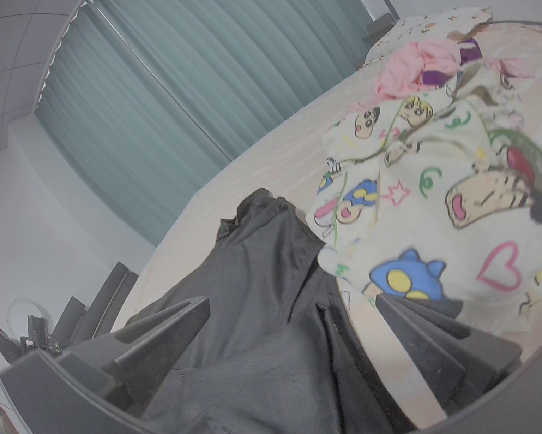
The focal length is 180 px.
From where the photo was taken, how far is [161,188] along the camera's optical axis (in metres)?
1.81

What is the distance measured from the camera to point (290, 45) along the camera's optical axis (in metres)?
1.04

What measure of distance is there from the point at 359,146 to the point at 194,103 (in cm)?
158.7

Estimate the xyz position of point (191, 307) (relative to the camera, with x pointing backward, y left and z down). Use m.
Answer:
(-0.079, 0.038, 0.043)

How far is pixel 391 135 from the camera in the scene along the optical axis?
0.484 ft

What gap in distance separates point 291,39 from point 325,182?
5.030 ft

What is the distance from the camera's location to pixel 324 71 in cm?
115.4

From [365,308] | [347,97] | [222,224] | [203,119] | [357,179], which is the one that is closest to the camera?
[365,308]

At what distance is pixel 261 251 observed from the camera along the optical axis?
0.24 meters

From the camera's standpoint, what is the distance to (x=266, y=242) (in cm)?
24.5

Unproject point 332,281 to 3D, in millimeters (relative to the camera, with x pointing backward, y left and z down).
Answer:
(-150, -53, 57)

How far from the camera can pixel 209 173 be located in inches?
66.58

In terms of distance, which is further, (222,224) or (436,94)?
(222,224)

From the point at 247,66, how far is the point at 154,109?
90.0 cm

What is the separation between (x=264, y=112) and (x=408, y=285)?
1.55 metres

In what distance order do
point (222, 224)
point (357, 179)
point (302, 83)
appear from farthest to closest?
point (302, 83) > point (222, 224) > point (357, 179)

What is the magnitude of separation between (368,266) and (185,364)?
247 millimetres

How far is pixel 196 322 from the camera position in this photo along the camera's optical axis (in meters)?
0.08

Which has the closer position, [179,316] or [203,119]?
[179,316]

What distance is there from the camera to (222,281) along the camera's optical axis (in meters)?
0.26

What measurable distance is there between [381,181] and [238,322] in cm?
19.9

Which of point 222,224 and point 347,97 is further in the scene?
point 347,97

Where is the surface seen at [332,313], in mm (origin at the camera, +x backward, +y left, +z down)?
(-130, -47, 77)
